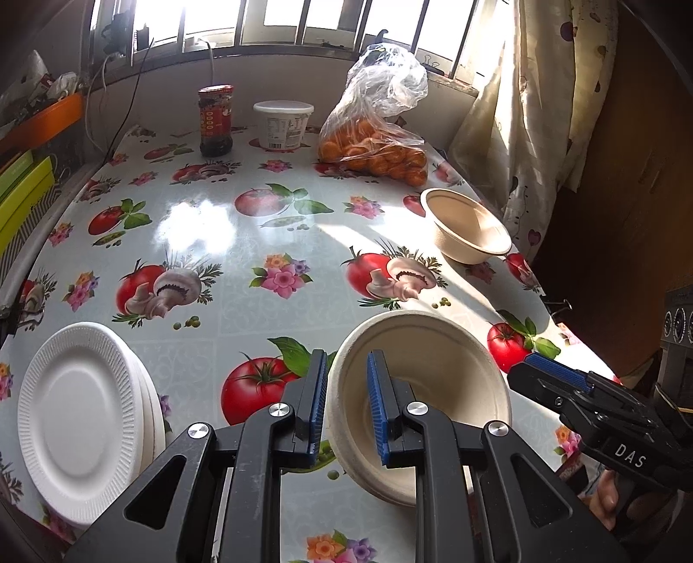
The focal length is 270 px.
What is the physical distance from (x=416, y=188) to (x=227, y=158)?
35.0 centimetres

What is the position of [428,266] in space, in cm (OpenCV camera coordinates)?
(9.9, -2.8, 30.3)

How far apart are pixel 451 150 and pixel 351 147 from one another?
433 millimetres

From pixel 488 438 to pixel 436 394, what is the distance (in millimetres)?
143

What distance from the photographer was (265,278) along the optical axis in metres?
0.250

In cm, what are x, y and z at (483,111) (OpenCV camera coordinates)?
(38.1, -49.1, 53.3)

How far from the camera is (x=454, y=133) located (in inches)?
25.38

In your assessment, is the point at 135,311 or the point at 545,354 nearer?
the point at 135,311

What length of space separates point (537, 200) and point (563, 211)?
38.2 cm

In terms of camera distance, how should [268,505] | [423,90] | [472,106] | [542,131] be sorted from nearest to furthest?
1. [268,505]
2. [423,90]
3. [542,131]
4. [472,106]

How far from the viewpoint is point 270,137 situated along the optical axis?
1.415 feet

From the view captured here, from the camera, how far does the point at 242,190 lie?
34.4 cm

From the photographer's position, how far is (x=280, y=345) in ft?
0.687

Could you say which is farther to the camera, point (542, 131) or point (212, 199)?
point (542, 131)

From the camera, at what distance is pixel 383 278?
27.8cm

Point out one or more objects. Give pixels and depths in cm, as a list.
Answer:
- round beige pulp-fibre bowl [433, 381]: 19.6 cm
- glossy oilcloth table [243, 243]: 27.6 cm

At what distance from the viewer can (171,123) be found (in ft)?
1.494

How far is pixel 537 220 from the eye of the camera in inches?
20.68
